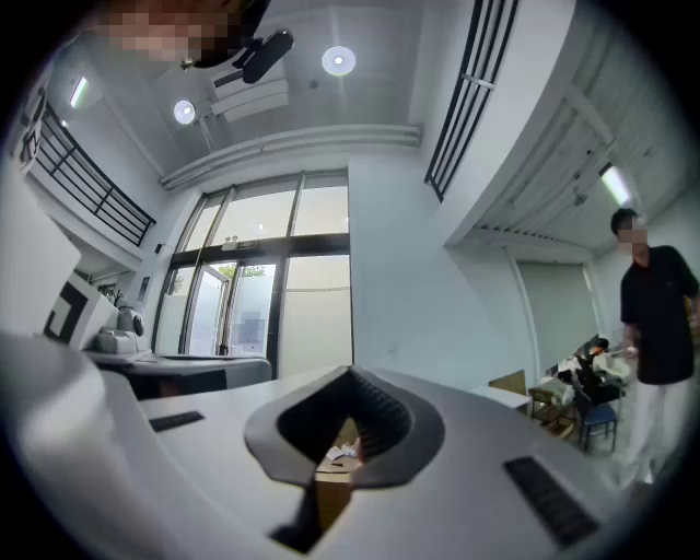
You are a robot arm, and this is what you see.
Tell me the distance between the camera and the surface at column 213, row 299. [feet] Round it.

about 7 ft

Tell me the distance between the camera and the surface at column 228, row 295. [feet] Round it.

about 7 ft

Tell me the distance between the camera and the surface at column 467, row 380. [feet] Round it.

about 4 ft

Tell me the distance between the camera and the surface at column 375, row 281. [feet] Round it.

about 6 ft

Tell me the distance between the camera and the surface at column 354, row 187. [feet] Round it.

about 7 ft

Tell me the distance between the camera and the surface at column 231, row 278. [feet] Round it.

about 7 ft

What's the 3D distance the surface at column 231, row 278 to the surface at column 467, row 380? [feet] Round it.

about 11 ft

